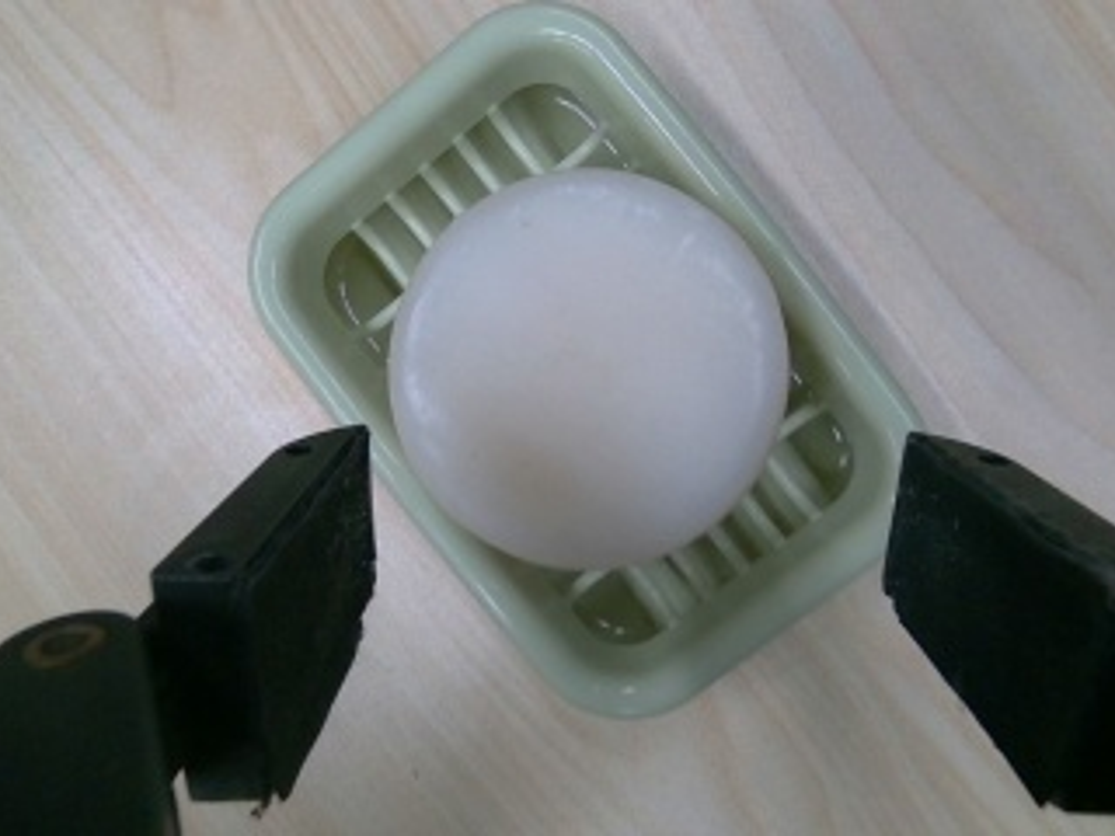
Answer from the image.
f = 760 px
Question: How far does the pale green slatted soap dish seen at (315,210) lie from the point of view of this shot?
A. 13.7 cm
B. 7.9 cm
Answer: A

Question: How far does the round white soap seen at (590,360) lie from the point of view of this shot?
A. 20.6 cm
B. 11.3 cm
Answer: B

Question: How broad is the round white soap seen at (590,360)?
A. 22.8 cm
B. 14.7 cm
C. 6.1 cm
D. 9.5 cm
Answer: C

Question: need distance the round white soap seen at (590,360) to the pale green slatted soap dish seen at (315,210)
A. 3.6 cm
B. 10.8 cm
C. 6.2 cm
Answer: C

